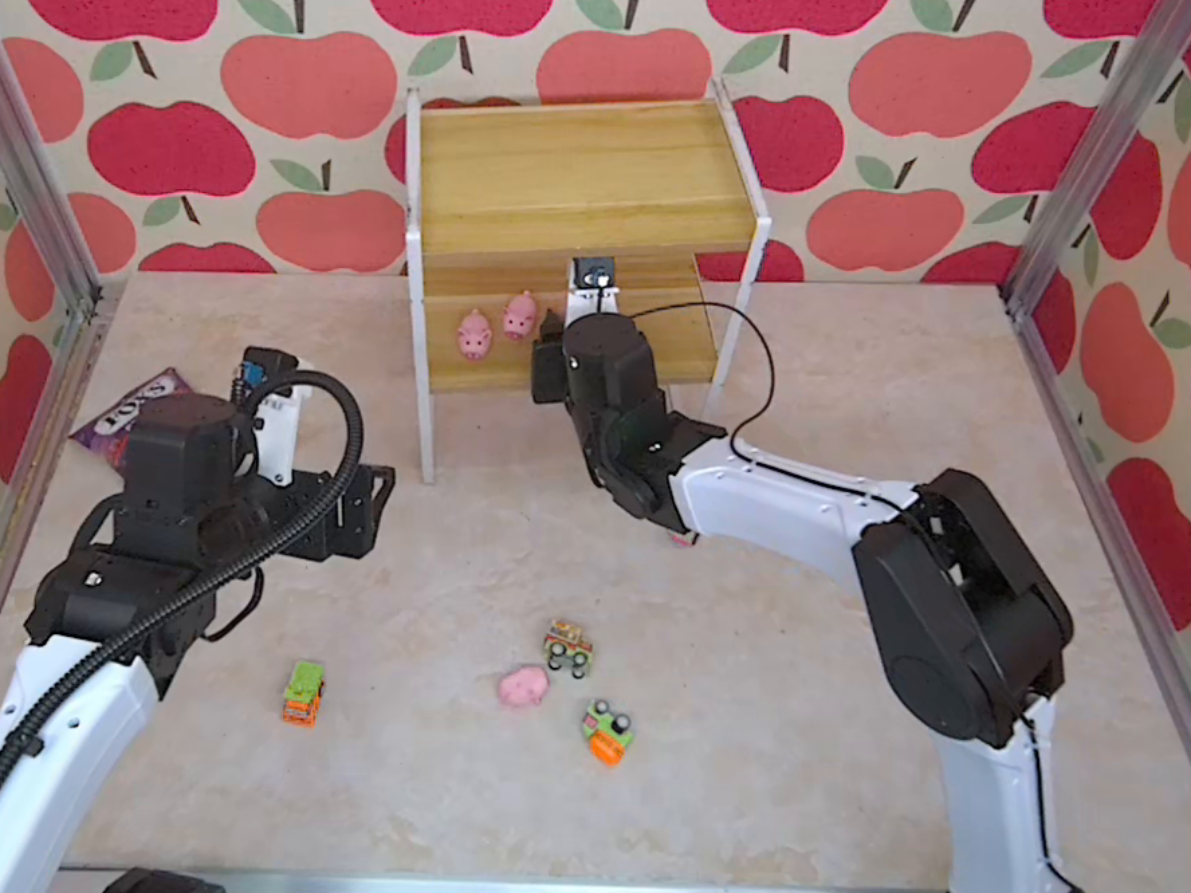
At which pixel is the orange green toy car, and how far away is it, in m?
(302, 699), 0.878 m
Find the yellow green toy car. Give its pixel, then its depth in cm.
(566, 646), 90.3 cm
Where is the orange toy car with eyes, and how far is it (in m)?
(608, 732), 0.860 m
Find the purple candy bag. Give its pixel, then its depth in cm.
(109, 432), 106.2 cm
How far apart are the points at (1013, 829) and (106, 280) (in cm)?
112.8
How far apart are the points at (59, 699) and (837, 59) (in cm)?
94.3
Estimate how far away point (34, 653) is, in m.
0.505
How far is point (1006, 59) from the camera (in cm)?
103.6
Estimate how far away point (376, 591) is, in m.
0.972
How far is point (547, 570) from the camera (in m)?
0.985
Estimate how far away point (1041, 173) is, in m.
1.143
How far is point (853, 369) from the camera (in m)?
1.155
